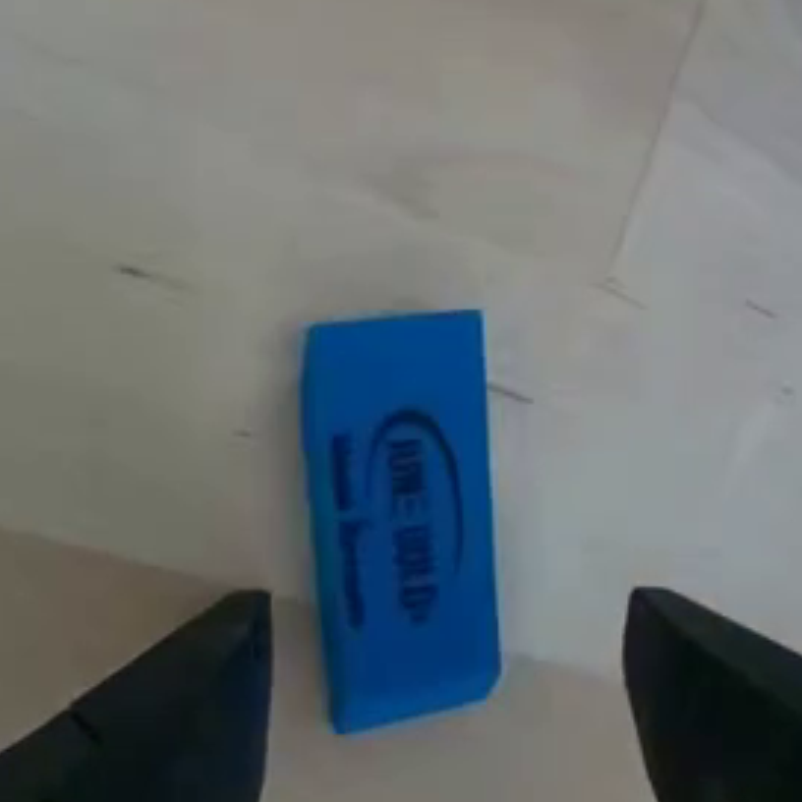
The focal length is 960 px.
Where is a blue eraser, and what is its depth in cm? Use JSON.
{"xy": [393, 390], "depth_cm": 10.5}
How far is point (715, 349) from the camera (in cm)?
12.5
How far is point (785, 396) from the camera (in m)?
0.13
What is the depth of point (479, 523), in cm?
11.1
